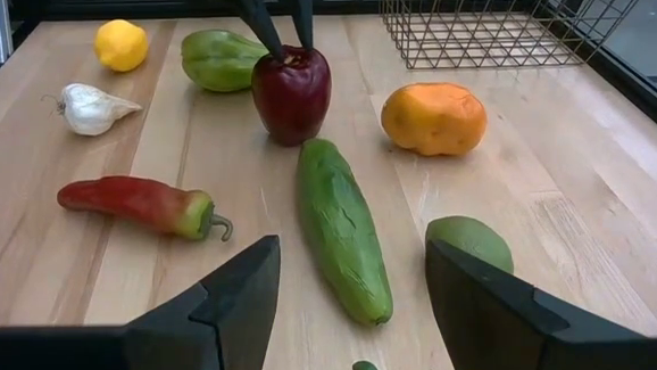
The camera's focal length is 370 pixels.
### gripper aperture needed for the cucumber located at 337,221? Give it in cm.
4.6

### Not the pixel distance, the real one: how far is the cucumber located at 337,221 from the stem located at 364,369? Give it in cm.
9.3

### When you look at this picture and think about how far things are from the camera, which would you say is nearer, the cucumber located at 337,221 or the green squash located at 221,56?
cucumber

